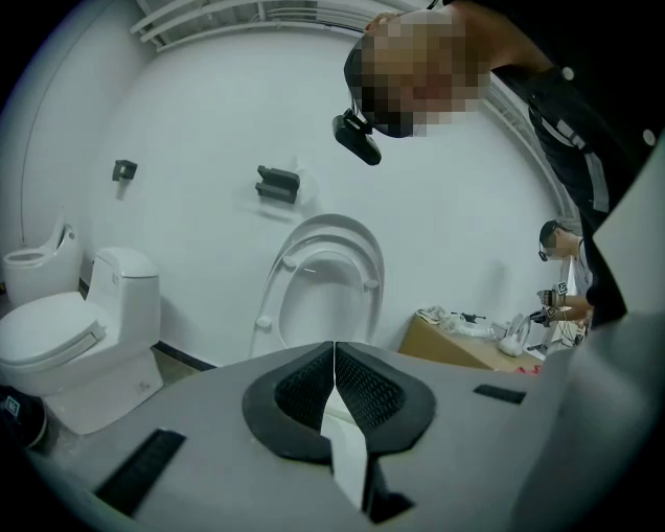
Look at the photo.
Distance, the surface at [453, 332] to the surface at [214, 340]?

Roughly 1209 millimetres.

What's the distance from my viewpoint to the surface at [256, 168]?

Roughly 616 millimetres.

Find the depth of the surface at [186, 283].

Roughly 646 millimetres.

the depth at the surface at [214, 340]?

Roughly 694 millimetres.

At what distance from the camera does the surface at [393, 305] appear?

Roughly 772 millimetres.

